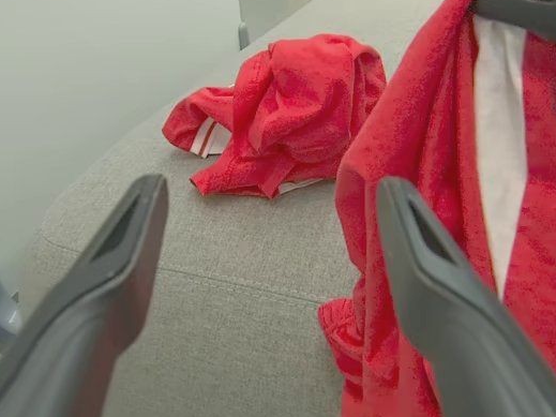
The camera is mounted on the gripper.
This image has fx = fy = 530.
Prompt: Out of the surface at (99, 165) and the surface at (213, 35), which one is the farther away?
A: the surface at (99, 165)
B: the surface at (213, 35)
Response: B

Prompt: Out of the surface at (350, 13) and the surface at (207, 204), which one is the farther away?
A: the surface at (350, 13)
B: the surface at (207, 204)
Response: A

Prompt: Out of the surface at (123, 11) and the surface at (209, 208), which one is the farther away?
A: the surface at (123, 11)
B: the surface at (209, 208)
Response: A

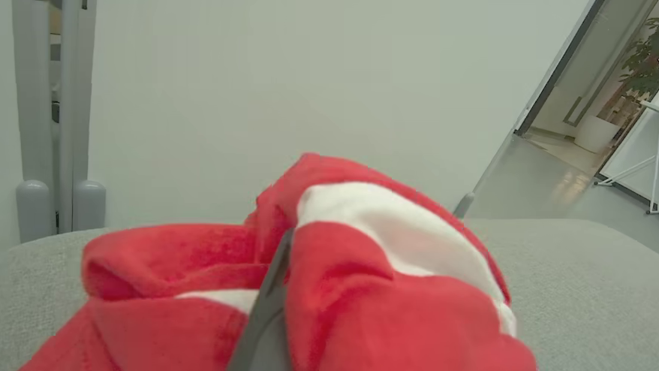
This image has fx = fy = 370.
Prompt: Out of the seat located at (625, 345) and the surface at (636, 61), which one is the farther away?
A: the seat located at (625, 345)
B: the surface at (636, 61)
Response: B

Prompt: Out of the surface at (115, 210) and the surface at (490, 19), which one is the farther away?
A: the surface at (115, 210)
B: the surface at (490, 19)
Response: B

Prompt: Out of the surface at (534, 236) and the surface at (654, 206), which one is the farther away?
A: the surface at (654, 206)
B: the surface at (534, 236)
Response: A

